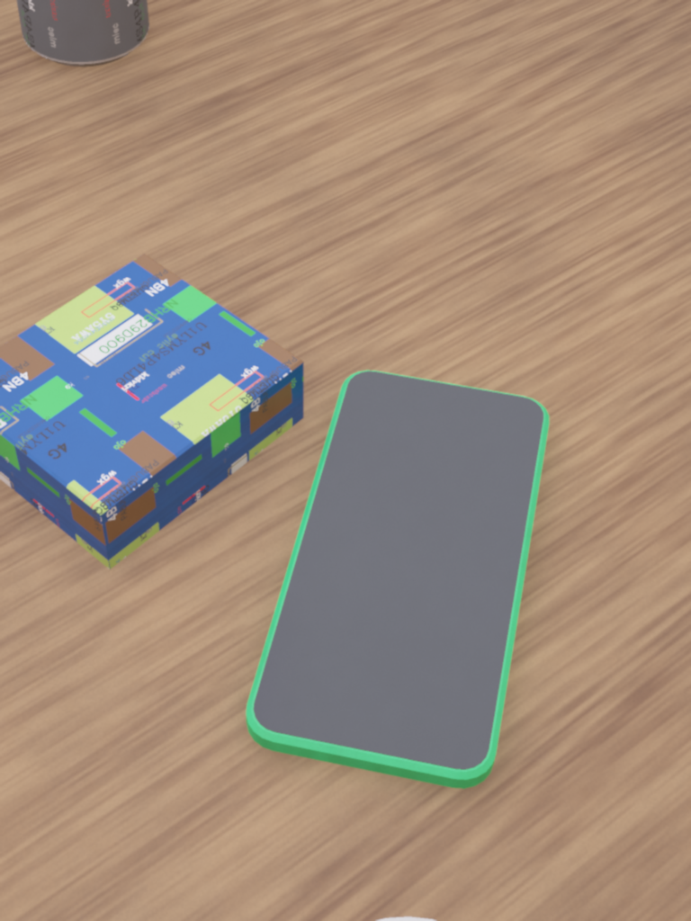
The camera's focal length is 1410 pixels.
the spot at (x=300, y=670) camera depth: 388 millimetres.
sensor-to-phone at (x=405, y=583) distance: 408 millimetres.
less depth (the spot at (x=67, y=58) vs the box at (x=138, y=406)): The box at (x=138, y=406).
camera range to the spot at (x=107, y=480): 405 millimetres.
Euclidean the box at (x=138, y=406)–the phone at (x=405, y=583): 96 millimetres.
